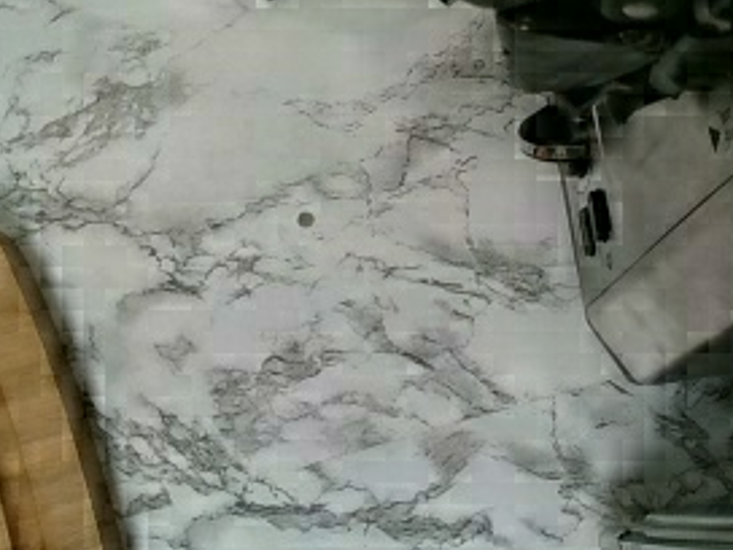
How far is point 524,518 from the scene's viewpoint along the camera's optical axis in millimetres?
280

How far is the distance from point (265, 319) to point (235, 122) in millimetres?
77

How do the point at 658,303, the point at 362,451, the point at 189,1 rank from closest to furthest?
the point at 658,303 < the point at 362,451 < the point at 189,1

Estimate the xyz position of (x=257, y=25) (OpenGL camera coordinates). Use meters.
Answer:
(-0.042, 0.098, -0.331)

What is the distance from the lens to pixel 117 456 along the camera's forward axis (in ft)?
0.949

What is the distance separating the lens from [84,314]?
30.3 centimetres

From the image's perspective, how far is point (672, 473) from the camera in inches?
11.13

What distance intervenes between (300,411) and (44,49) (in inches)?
6.70

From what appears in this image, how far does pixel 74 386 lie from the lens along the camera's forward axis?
0.952 feet

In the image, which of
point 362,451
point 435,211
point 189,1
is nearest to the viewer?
point 362,451

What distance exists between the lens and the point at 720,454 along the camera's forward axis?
0.930 feet

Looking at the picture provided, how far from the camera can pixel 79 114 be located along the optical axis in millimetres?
323

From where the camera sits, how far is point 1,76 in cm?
32.8

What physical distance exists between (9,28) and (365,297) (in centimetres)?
17.3

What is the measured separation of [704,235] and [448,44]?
17.5 cm

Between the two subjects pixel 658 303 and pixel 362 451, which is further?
pixel 362 451

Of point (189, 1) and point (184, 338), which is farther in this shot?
point (189, 1)

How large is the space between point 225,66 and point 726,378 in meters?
0.221

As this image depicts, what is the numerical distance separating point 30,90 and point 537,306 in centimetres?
20.6

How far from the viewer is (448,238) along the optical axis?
308 millimetres

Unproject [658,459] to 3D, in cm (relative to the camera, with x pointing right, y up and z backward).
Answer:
(10.2, -6.5, -28.4)

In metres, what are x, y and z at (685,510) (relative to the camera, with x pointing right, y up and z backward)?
(0.110, -0.081, -0.279)
